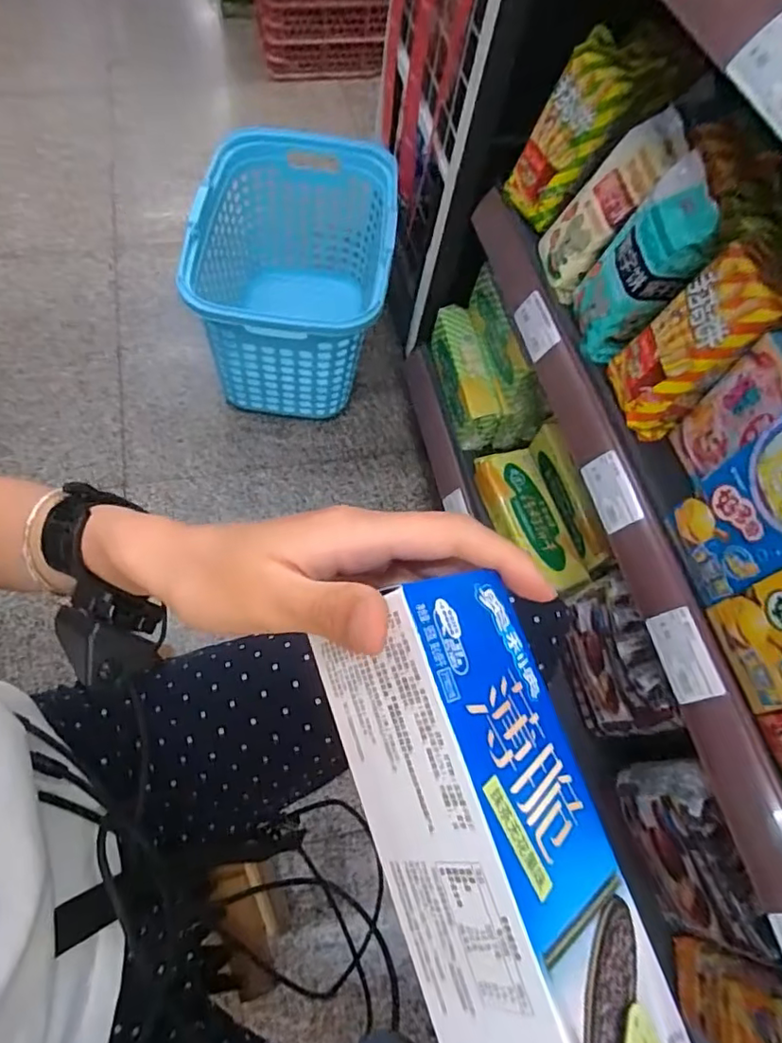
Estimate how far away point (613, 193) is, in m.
0.548
